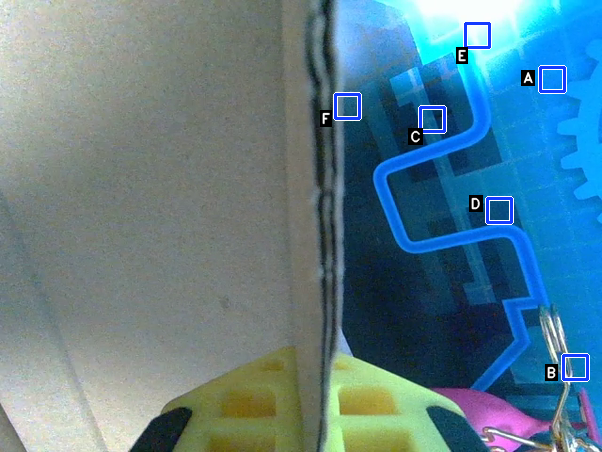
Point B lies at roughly 45.7 cm from the camera.
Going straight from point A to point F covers 21.5 cm.
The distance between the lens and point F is 46.0 cm.
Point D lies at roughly 42.7 cm from the camera.
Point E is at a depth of 37.2 cm.
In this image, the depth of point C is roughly 42.2 cm.
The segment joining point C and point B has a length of 35.8 cm.
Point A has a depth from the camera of 35.8 cm.
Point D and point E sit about 19.1 cm from each other.
